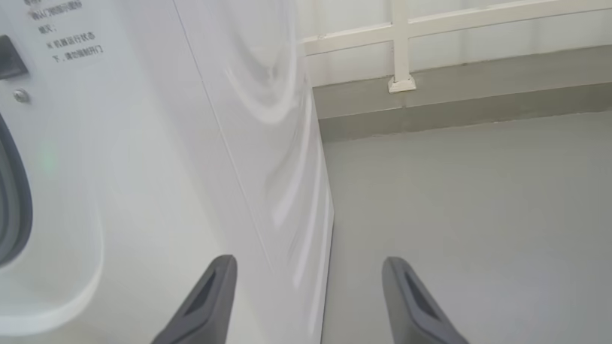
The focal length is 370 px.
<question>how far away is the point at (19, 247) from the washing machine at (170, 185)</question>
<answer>around 7.7 inches</answer>
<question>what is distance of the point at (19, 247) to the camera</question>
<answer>around 12.0 inches</answer>
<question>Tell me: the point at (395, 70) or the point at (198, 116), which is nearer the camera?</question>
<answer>the point at (198, 116)</answer>
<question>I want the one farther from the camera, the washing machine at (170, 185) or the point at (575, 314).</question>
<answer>the point at (575, 314)</answer>
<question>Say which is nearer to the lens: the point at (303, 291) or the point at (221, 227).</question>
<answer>the point at (221, 227)</answer>
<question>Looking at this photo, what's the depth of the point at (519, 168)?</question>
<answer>around 29.0 inches</answer>
